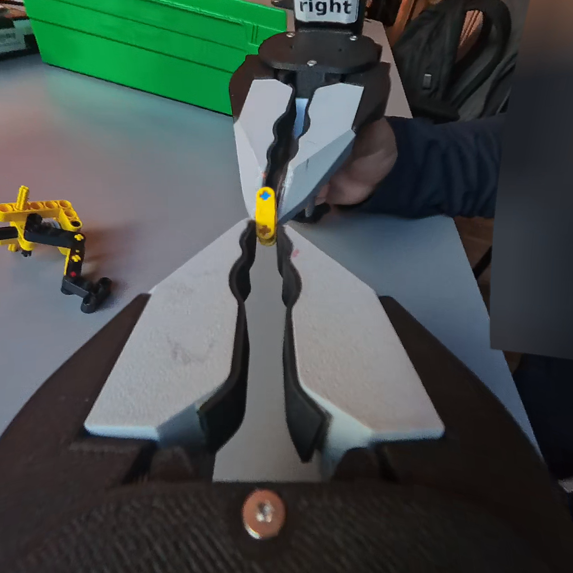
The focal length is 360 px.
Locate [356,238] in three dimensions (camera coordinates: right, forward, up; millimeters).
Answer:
(59, 316, 44)

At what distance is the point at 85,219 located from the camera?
257mm

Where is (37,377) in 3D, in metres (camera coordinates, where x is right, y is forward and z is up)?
(-0.122, 0.174, -0.043)

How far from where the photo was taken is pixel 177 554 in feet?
0.158

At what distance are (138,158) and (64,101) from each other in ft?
0.478

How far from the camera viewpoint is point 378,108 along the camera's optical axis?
186mm

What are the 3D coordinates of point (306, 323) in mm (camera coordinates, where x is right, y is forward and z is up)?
(5, 88, -8)

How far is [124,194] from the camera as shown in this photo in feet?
0.941

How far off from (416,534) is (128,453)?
4.5 cm

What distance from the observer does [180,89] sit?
0.427 metres

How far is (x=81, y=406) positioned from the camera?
0.068 m

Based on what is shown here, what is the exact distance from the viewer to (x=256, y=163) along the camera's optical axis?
0.532ft

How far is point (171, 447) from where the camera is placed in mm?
65

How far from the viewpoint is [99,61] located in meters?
0.419

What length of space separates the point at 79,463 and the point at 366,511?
0.148 feet

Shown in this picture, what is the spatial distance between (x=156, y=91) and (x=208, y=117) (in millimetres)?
80

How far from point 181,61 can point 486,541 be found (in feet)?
1.586

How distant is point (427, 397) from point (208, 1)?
65.5cm
